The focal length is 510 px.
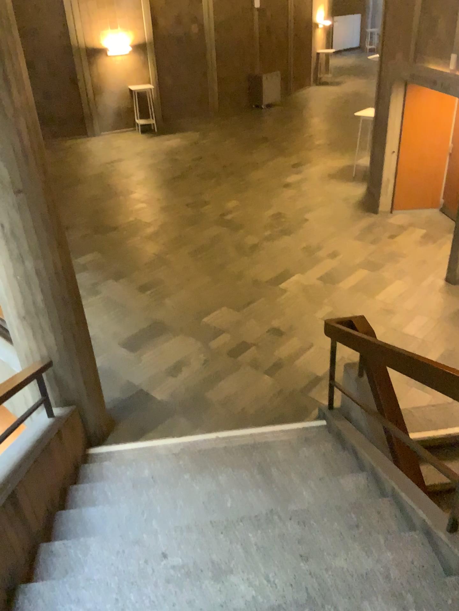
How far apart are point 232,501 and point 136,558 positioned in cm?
69

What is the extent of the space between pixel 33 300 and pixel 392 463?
2554 mm

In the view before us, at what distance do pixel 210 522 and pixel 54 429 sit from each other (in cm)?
120

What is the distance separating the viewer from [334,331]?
3.62m

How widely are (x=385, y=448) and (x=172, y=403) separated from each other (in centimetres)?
205

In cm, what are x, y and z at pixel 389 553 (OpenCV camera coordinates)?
(75, 119, 236)

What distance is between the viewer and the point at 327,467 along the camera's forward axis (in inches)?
132

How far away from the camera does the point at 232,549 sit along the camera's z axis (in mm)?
2533

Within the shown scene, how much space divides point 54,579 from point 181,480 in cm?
114

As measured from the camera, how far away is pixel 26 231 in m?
3.19

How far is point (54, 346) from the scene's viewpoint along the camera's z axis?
3.62 meters

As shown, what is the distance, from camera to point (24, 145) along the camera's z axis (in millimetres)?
2975

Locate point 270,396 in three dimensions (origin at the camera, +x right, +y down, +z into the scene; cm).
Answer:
(39, 90, 471)

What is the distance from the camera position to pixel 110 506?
3.12 meters

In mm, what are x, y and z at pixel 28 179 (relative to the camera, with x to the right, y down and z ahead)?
(-1198, -720, 3053)

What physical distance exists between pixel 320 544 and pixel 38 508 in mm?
1519

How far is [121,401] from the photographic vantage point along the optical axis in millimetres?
4777

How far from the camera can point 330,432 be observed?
13.1 ft
